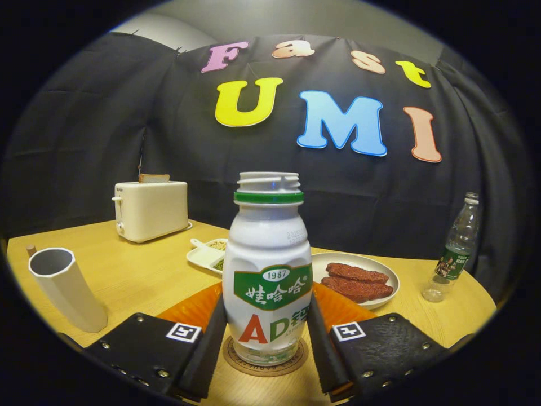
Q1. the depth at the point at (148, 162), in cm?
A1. 77.6 cm

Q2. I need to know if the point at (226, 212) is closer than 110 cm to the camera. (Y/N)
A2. Y

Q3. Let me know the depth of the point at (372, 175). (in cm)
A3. 52.8 cm

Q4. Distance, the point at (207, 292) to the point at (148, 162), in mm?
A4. 934 mm

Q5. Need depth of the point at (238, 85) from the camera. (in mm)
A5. 627 mm

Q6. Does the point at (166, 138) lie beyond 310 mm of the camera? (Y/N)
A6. Y

